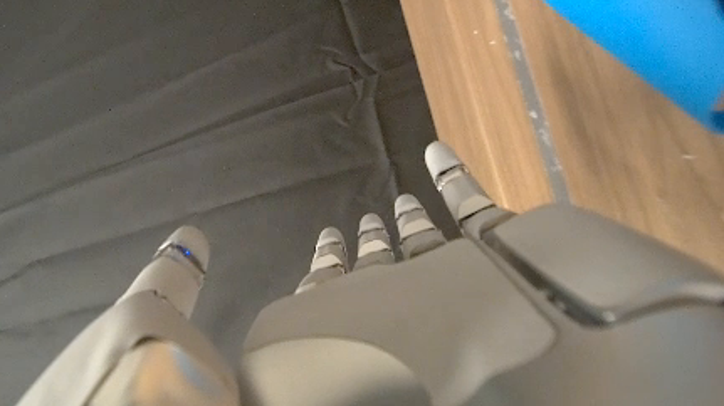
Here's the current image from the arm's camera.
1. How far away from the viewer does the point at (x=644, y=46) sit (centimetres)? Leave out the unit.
11.3
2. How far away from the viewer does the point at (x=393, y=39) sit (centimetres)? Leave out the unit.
51.5
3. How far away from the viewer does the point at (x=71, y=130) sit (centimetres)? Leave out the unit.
51.8
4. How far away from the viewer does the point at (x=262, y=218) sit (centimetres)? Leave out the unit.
50.5
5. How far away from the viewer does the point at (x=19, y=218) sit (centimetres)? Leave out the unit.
51.0
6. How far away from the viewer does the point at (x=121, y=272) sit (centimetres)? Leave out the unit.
50.4
